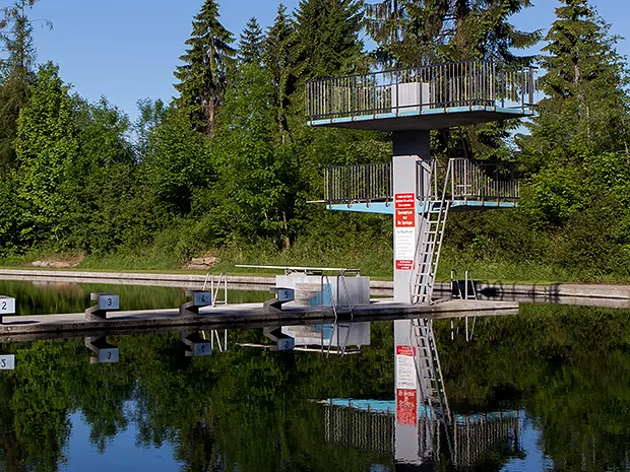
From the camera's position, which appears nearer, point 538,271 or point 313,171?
point 538,271

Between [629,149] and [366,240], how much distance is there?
480 inches

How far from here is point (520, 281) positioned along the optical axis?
4078cm

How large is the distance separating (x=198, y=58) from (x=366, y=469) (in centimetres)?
6624

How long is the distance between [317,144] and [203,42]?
24.4 metres

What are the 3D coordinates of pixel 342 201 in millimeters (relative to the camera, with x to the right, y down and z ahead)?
(787, -1004, 31601)

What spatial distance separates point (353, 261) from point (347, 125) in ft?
56.2

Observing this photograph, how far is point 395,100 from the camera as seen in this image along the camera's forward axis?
28.1 meters

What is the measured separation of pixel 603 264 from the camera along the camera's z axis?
4190 cm

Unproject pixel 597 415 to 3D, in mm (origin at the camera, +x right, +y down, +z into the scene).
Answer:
(3635, 2307, 14575)

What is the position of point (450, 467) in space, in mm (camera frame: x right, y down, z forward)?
(1363, 2341, 11381)

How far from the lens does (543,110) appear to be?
5787cm

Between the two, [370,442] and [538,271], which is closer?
[370,442]

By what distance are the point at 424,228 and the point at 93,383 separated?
14758mm

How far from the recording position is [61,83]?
68.8 metres

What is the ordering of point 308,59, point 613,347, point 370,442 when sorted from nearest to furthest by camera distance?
point 370,442
point 613,347
point 308,59

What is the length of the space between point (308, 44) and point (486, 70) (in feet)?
118

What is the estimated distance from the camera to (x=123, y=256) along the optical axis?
58.5m

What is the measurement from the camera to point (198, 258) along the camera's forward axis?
174 ft

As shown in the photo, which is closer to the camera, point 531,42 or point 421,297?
point 421,297

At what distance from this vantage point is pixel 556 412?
14.8 metres

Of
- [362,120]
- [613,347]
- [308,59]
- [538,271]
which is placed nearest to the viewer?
[613,347]

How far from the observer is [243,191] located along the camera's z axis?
1985 inches
